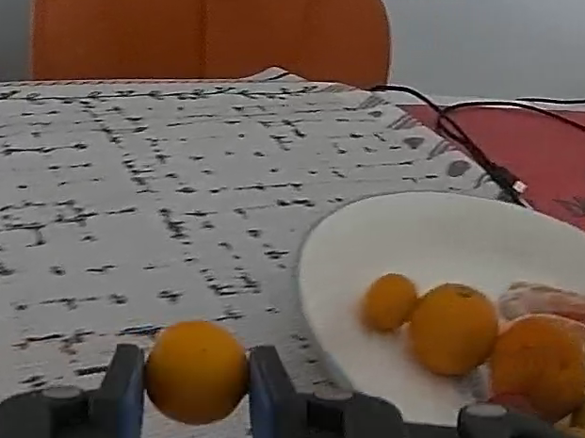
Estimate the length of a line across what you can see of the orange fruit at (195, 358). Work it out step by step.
Physical size ≈ 2.1 cm
Endpoints: (195, 321), (195, 424)
Size in the image = 424 - 321 = 103 px
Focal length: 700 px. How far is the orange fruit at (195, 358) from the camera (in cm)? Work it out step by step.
Distance = focal length * physical size / size in the image = 700 * 2.1 / 103 = 14.3 cm
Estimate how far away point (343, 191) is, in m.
0.413
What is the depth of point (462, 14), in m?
1.095
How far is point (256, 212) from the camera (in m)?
0.375
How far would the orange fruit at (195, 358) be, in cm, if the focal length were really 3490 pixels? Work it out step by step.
Distance = focal length * physical size / size in the image = 3490 * 2.1 / 103 = 71.2 cm
